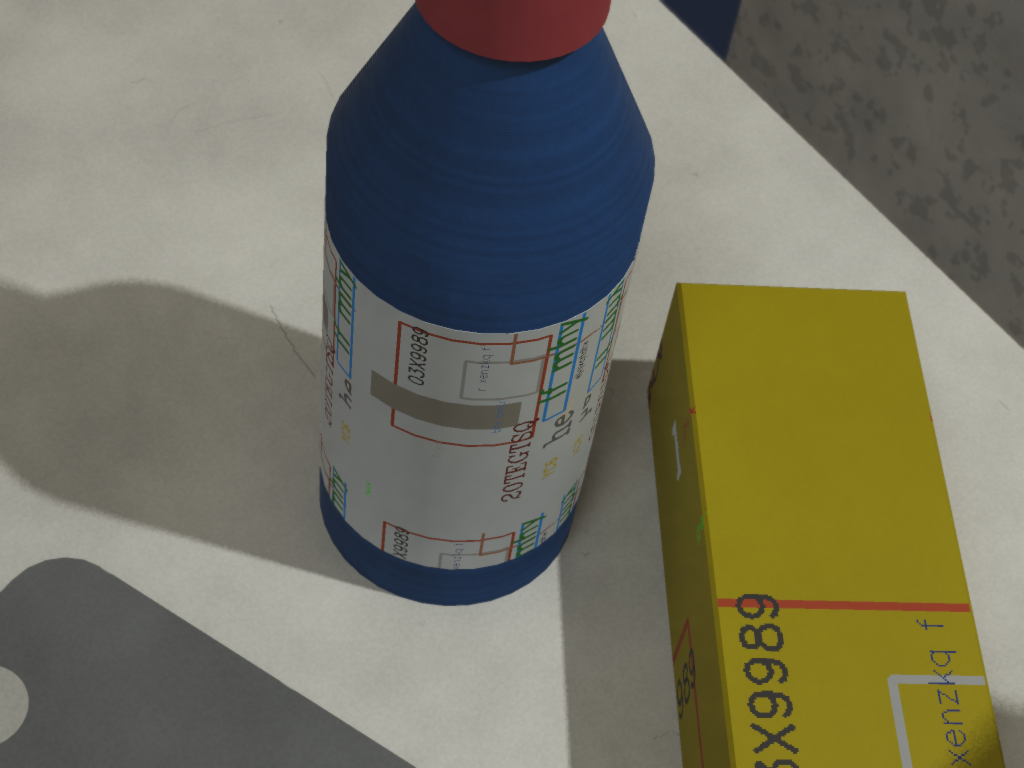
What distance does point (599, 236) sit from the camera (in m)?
0.282

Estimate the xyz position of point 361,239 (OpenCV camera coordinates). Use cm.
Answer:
(-2.4, -2.3, 28.6)

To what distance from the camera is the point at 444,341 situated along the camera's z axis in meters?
0.293

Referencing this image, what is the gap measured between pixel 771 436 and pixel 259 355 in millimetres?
119

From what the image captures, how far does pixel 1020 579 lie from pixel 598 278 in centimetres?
14.4

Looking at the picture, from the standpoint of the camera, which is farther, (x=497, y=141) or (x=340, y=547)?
(x=340, y=547)

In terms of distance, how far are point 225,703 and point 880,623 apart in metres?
0.126

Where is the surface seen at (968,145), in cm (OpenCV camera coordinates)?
(18.1, -9.5, 70.3)

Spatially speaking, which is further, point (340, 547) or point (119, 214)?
point (119, 214)

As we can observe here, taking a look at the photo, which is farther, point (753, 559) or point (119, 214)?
point (119, 214)

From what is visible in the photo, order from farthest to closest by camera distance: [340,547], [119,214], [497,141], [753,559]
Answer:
1. [119,214]
2. [340,547]
3. [753,559]
4. [497,141]

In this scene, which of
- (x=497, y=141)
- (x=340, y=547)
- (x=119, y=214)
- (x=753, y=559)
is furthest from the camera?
(x=119, y=214)

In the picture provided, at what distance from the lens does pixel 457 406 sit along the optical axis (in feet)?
1.008

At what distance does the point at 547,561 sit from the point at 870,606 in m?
0.072

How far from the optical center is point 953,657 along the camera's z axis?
322mm

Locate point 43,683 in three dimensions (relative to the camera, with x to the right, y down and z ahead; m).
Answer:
(-0.091, 0.058, 0.344)

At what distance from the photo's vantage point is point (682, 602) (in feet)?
1.154

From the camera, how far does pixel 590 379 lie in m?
0.318

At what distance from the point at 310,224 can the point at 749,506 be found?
14.0cm

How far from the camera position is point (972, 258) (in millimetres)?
730

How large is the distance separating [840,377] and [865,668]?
6.5 cm

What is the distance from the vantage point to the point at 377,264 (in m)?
0.287

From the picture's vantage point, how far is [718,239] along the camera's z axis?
1.414 ft
